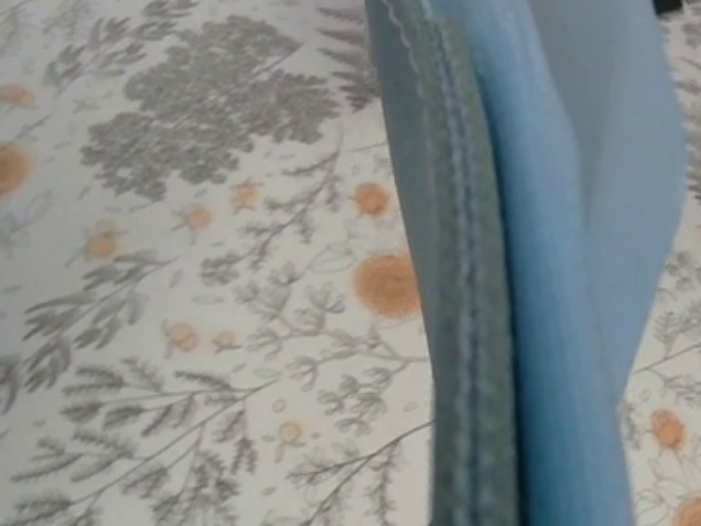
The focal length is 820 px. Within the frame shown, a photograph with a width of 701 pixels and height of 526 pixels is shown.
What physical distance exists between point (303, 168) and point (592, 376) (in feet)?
1.326

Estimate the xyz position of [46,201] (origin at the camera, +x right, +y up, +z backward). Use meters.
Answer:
(-0.145, 0.030, -0.429)

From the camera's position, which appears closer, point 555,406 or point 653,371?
point 555,406

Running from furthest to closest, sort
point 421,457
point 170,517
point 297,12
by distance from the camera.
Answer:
point 297,12 > point 421,457 > point 170,517

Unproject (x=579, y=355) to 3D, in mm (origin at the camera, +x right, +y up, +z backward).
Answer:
(20, -8, -68)

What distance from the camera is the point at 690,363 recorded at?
0.430 meters

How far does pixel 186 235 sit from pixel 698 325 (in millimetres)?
285

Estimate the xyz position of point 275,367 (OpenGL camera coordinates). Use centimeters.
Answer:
(-3.3, -4.9, -39.7)

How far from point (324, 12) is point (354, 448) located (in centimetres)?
29.2

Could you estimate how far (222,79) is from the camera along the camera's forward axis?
1.610 feet

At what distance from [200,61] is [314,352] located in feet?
0.646

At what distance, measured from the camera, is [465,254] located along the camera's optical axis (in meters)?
0.071

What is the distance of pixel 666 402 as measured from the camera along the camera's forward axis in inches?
16.34

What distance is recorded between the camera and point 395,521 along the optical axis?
1.195 feet

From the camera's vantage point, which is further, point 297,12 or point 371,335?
point 297,12

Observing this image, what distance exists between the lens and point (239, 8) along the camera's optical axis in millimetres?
525

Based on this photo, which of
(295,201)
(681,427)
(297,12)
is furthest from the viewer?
(297,12)

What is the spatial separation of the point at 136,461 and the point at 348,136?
8.45 inches

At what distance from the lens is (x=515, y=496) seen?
0.064 meters

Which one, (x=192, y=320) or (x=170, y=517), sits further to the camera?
(x=192, y=320)

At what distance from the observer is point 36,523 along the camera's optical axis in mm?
348

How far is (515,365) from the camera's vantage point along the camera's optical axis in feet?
0.228

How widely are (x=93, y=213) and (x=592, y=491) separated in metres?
0.396
